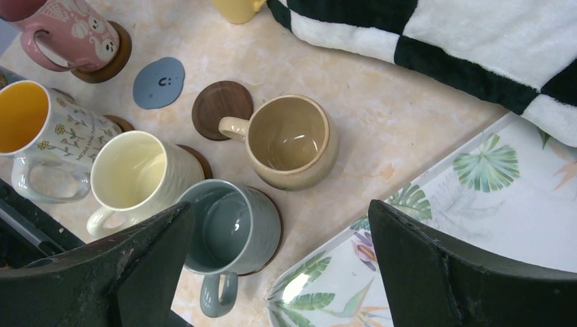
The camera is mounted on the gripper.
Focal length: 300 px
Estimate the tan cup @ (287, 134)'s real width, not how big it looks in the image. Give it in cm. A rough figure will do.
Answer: 9 cm.
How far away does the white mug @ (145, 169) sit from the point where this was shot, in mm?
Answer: 390 mm.
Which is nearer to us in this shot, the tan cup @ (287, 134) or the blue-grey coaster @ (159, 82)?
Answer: The tan cup.
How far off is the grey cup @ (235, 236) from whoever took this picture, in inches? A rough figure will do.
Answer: 14 in.
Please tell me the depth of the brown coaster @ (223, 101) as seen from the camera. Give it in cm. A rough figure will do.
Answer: 41 cm.
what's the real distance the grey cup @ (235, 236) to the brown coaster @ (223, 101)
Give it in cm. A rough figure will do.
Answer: 19 cm.
